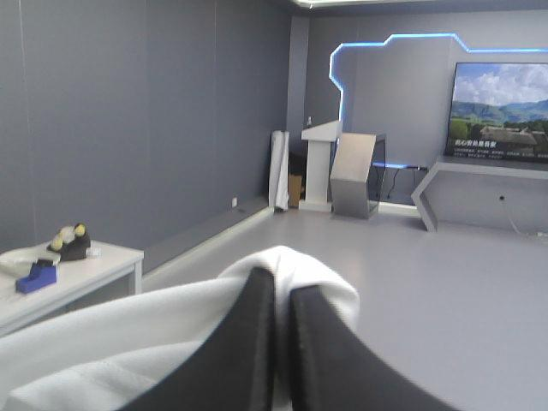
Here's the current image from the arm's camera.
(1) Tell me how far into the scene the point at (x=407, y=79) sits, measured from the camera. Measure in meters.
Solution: 5.436 m
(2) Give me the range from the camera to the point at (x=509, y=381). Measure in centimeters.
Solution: 215.7 cm
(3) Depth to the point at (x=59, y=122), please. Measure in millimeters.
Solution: 2627 mm
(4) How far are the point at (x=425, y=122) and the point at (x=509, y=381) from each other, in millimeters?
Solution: 3825 mm
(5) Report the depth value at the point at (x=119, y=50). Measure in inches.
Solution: 118.4 in
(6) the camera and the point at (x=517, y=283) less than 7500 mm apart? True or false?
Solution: True
